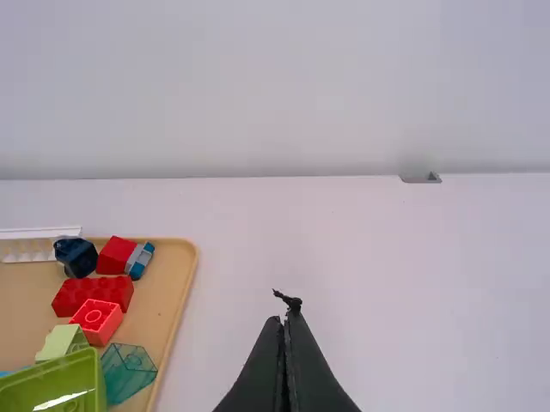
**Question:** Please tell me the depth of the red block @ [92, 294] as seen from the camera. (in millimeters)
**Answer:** around 315 millimeters

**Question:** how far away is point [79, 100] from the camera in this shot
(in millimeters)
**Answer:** around 516 millimeters

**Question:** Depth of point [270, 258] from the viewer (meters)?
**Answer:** around 0.396 meters

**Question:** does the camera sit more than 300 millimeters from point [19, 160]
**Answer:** yes

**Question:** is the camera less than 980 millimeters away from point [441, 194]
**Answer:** yes

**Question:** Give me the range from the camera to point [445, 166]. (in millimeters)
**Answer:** around 601 millimeters

